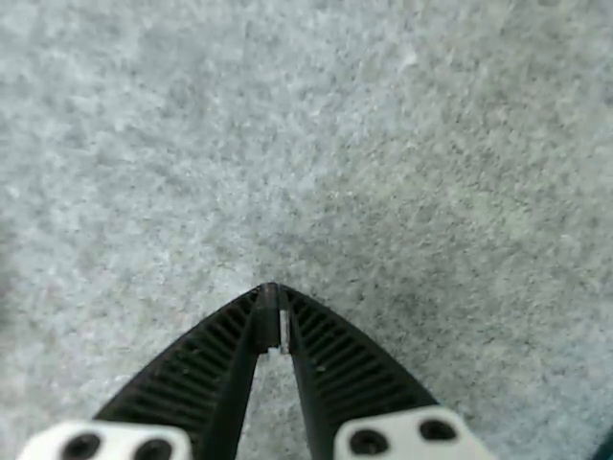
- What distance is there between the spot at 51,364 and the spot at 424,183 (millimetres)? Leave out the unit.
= 126
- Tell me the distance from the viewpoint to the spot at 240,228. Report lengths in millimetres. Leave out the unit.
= 130
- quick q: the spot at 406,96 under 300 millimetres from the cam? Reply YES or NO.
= YES.
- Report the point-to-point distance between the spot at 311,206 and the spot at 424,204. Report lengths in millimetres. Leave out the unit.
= 35
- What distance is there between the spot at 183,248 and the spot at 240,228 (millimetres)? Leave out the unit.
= 18
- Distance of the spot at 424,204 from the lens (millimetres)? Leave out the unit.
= 133
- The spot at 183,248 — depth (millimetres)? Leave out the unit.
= 129
